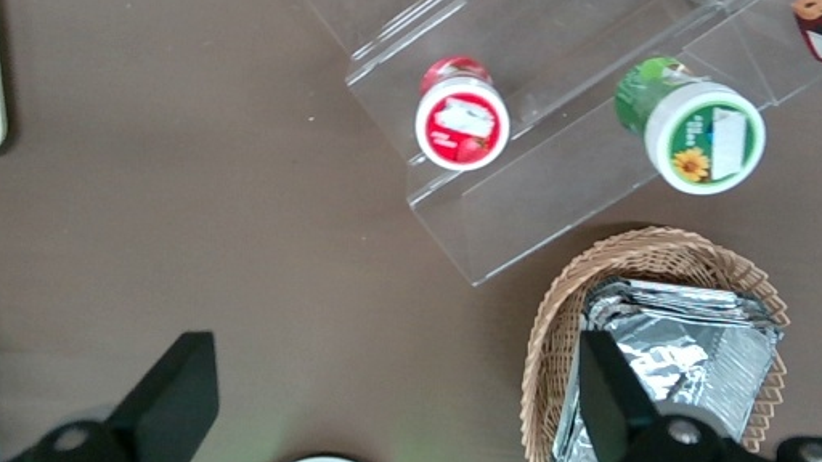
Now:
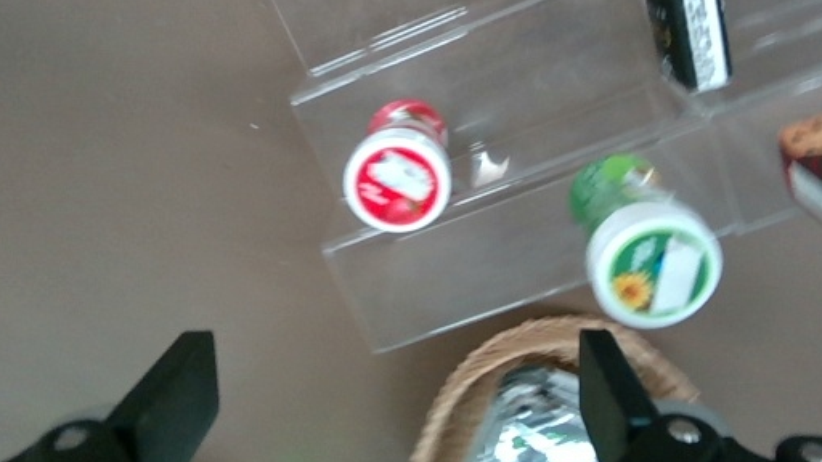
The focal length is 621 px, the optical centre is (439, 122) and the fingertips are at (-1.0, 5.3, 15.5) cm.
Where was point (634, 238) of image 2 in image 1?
[684, 116]
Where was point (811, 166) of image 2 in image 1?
out of view
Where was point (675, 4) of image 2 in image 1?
out of view
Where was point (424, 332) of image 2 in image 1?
[513, 258]
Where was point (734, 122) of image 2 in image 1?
[749, 7]
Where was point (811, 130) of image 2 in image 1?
out of view
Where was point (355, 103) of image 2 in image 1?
[402, 72]
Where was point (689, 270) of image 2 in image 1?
[737, 135]
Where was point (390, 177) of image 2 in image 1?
[456, 121]
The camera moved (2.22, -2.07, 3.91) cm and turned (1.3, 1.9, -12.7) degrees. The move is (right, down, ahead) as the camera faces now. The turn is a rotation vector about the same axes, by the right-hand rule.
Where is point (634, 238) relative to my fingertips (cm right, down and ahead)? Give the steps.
In image 1: (684, 116)
Lens distortion: small
Without the rotation = (684, 116) rotated by (-1.3, -1.9, 12.7) degrees = (655, 181)
Parallax in y = 181 - 238 = -57 px
Pixels from centre = 181 - 122 = 59 px
Depth = (focal length * move down - pixels from centre * move ahead) / parallax = (621 * (-2.07) - 59 * 3.91) / (-57) = (-1285.47 - 230.69) / (-57) = -1516.16 / (-57) = 26.6 cm
Right of the camera = (x - centre x) * depth / focal length = (634 - 439) * 26.6 / 621 = 8.4 cm
Down from the camera = (y - centre y) * depth / focal length = (238 - 122) * 26.6 / 621 = 5.0 cm
From the fingertips = (right, down, depth) - fingertips = (8.4, 5.0, 26.6) - (-1.0, 5.3, 15.5) = (9.4, -0.3, 11.1) cm
Would closing now pinch that exact spot? no
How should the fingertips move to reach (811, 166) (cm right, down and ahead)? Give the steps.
In image 1: out of view, so can't triangulate
Estimated depth ≈ 30.2 cm
Right of the camera ≈ 18.3 cm
Down from the camera ≈ 2.1 cm
From the fingertips = (right, down, depth) - fingertips = (18.3, 2.1, 30.2) - (-1.0, 5.3, 15.5) = (19.3, -3.2, 14.7) cm
Would closing now pinch that exact spot? no
